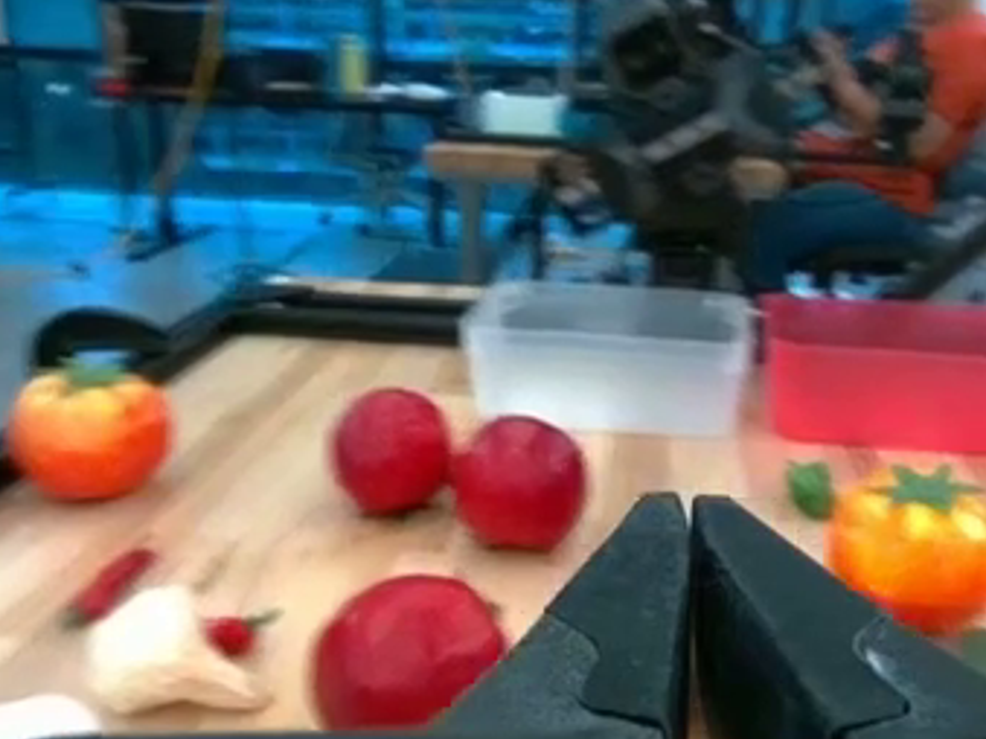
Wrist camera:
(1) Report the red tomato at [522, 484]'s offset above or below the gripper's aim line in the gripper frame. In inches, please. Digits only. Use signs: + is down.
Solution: 6
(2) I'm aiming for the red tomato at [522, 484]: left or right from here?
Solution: left
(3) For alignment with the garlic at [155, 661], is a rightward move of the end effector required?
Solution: no
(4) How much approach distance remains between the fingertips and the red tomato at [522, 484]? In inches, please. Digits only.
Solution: 12
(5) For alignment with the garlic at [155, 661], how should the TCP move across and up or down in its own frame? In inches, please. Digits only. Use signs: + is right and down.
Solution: [-7, 6]
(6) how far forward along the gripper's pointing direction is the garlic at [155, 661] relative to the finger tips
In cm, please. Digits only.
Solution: 19
